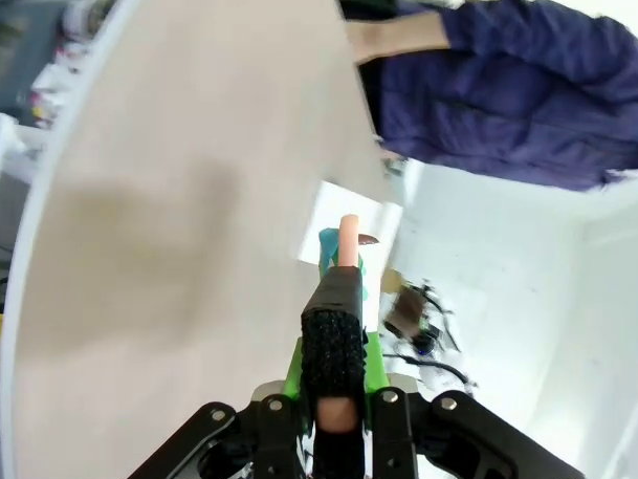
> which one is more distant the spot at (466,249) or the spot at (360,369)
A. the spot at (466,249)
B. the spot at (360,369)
A.
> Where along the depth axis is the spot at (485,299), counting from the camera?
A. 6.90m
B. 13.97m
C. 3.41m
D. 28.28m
C.
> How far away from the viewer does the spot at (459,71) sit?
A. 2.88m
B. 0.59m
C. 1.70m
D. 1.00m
B.
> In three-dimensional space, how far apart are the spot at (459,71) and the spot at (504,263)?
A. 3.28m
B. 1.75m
A.
